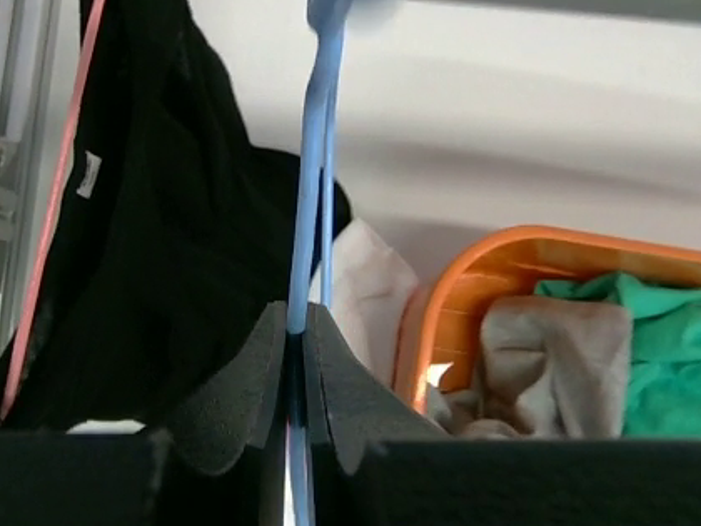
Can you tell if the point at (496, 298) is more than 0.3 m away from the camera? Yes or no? yes
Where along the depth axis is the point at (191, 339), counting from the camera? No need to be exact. 0.50 m
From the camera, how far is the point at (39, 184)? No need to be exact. 0.53 m
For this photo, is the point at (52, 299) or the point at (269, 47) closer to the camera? the point at (52, 299)
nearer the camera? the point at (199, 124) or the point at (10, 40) the point at (199, 124)
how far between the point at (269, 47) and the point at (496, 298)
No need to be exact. 0.29 m
